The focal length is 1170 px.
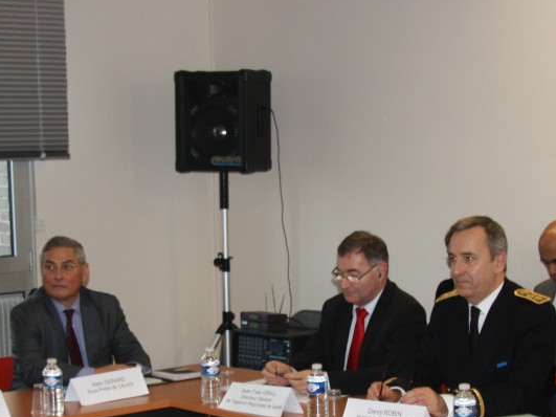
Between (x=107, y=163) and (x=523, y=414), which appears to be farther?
(x=107, y=163)

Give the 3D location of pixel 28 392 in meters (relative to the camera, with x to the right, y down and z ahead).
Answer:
(-0.98, 0.72, 4.55)

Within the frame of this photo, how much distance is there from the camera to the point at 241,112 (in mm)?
6714

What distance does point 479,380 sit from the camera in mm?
4069

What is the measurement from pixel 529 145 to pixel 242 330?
1.90 m

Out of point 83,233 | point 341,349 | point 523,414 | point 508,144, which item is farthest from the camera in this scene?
point 83,233

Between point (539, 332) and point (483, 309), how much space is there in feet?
0.71

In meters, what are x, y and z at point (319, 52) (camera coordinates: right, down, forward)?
(0.24, -0.89, 6.84)

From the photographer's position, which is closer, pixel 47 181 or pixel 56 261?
pixel 56 261

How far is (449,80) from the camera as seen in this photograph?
6145 millimetres

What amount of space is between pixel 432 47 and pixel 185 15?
6.07 feet

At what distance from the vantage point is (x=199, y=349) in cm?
747

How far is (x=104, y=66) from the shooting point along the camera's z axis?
704 cm

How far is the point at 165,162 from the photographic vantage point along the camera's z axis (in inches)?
289

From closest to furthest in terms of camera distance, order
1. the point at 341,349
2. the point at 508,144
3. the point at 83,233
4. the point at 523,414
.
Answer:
the point at 523,414
the point at 341,349
the point at 508,144
the point at 83,233

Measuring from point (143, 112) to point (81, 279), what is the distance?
247 centimetres

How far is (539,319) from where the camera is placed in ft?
13.2

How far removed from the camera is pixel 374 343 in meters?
4.45

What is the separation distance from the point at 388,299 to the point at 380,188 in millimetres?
2084

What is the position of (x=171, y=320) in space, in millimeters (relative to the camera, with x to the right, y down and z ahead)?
(-674, 703, 7321)

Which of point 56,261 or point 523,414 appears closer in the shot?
point 523,414

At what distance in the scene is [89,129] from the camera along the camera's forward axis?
22.9ft

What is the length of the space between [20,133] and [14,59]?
42 centimetres
